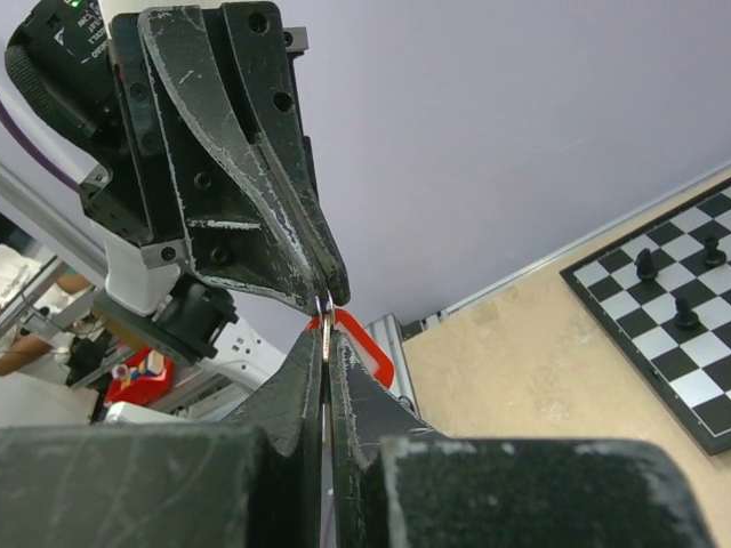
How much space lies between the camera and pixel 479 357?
765 millimetres

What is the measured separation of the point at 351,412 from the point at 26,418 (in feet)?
10.33

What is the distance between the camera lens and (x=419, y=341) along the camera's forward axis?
85.3 centimetres

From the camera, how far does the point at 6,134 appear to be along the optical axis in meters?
0.65

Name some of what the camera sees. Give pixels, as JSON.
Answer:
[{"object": "keyring", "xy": [327, 329]}, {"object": "red key", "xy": [364, 345]}]

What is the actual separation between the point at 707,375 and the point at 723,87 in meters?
0.44

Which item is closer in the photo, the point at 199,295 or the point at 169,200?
the point at 169,200

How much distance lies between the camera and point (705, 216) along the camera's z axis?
2.283ft

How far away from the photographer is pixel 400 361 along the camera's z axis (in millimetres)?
835

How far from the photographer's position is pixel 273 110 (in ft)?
0.57

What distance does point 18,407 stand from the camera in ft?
8.28

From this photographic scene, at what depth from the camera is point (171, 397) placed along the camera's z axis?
122.2cm

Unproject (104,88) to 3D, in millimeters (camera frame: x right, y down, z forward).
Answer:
(-128, -91, 235)

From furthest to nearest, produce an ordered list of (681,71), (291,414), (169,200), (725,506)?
(681,71) > (725,506) > (169,200) > (291,414)

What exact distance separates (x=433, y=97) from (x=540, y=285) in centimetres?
33.3

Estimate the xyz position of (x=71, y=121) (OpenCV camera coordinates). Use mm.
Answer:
(-152, -79, 245)

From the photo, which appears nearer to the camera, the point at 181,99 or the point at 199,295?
the point at 181,99

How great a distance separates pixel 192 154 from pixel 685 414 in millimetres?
579
